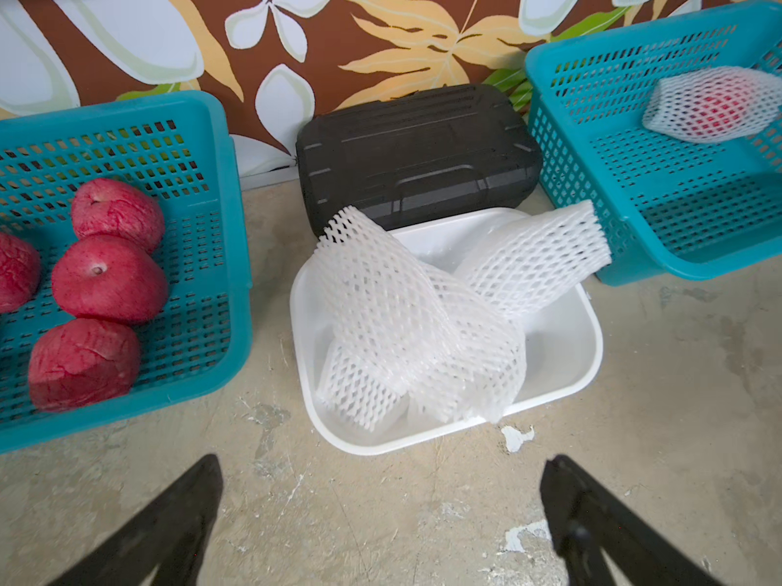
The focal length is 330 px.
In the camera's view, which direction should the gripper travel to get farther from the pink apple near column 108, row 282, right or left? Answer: right
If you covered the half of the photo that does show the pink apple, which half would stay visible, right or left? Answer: right
